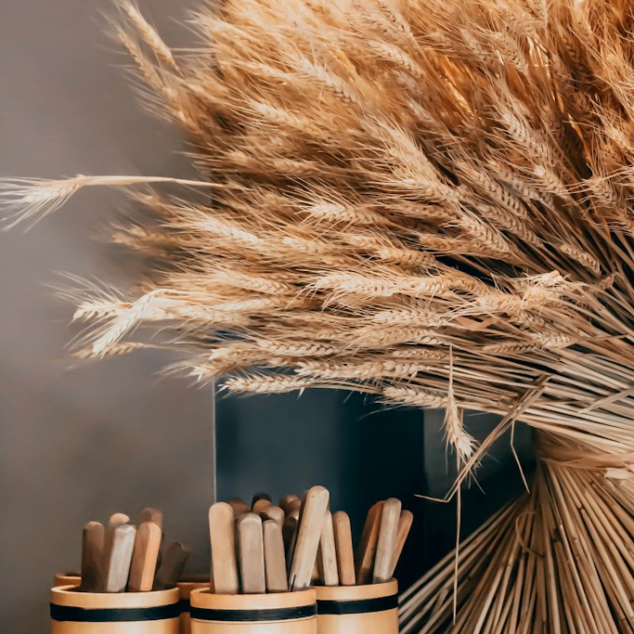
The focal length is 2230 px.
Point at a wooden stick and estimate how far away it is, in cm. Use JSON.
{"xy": [309, 536], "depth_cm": 153.0}
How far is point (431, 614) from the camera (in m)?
1.763
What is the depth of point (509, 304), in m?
1.487
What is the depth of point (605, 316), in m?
1.577
